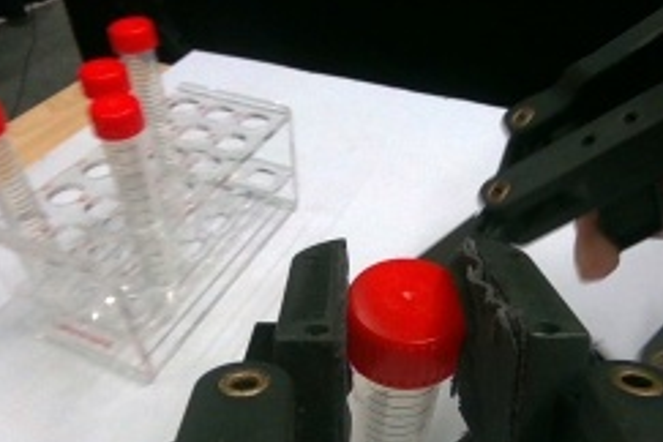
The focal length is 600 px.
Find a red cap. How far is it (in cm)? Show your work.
Location: (407, 320)
Edge pixels: (405, 260), (405, 388)
Apparent span = 388 − 260 = 128 px
Physical span ≈ 2.0 cm
Depth = focal length × physical span / apparent span = 600 × 2.0 / 128 = 9.4 cm
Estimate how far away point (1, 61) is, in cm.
197.9
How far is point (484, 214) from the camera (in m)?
0.153
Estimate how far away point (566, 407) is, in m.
0.072
